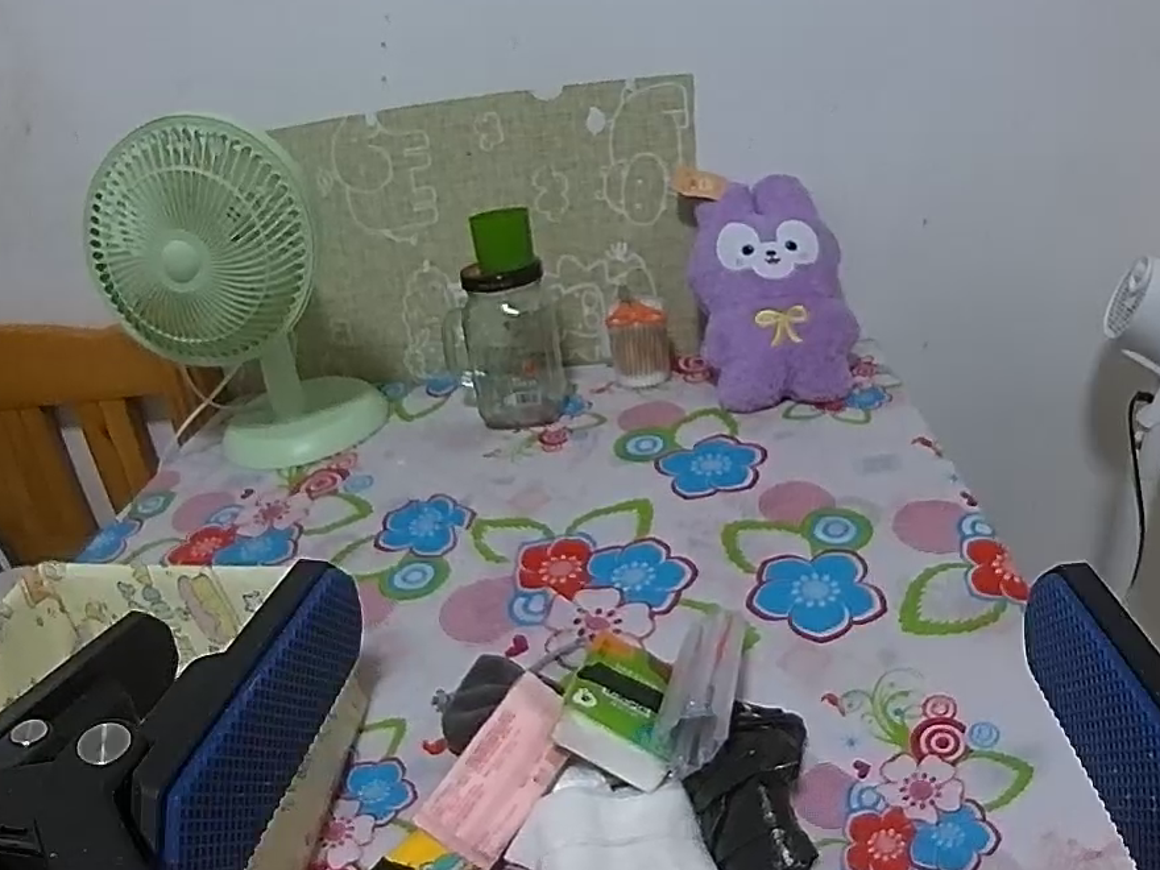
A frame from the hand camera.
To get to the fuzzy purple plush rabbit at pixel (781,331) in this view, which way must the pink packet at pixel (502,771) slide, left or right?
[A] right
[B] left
A

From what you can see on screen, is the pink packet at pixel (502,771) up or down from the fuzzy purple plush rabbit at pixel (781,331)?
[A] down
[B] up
A

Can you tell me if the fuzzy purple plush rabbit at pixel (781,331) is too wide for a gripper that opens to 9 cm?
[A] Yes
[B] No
A

